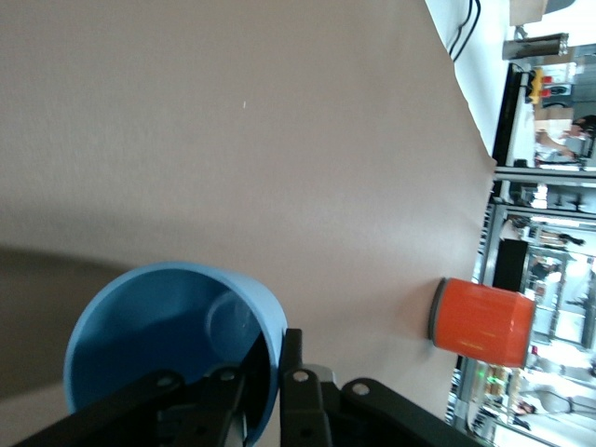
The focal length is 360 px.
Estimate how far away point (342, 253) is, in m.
0.445
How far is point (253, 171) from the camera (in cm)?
29.7
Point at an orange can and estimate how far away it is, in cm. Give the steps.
Position in the image: (479, 321)
Edge pixels: (473, 357), (489, 286)
Size in the image = sqrt((489 - 473)^2 + (357 - 286)^2) = 73 px
Physical size: about 16.7 cm
Depth = focal length * physical size / size in the image = 360 * 16.7 / 73 = 82.4 cm
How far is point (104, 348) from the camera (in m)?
0.144
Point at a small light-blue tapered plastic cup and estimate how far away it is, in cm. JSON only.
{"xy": [184, 318], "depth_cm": 19.0}
